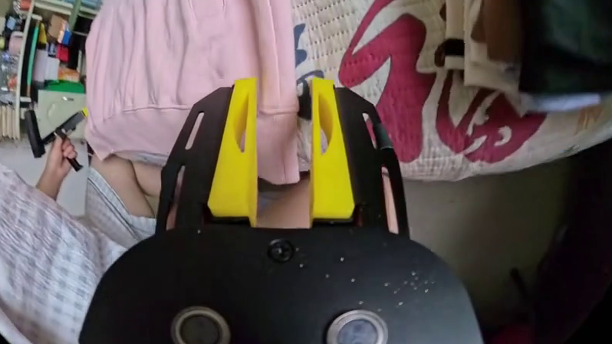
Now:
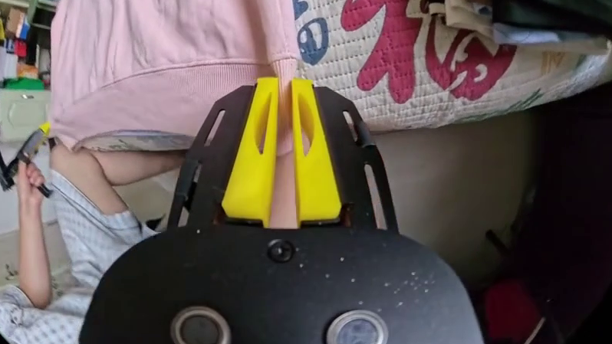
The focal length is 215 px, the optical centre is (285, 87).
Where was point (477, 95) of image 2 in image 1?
[498, 158]
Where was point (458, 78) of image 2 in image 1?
[475, 143]
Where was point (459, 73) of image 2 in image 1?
[476, 138]
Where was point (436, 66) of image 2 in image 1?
[449, 129]
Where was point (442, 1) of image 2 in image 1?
[461, 54]
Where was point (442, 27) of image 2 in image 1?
[459, 86]
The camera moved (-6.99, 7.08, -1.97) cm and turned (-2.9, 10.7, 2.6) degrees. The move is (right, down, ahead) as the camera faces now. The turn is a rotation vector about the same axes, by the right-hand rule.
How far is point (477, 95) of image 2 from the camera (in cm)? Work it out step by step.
In image 1: (498, 158)
Lens distortion: too large to triangulate
Estimated depth ≈ 29.1 cm
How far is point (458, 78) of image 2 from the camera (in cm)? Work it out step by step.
In image 1: (475, 143)
Lens distortion: too large to triangulate
Estimated depth ≈ 28.8 cm
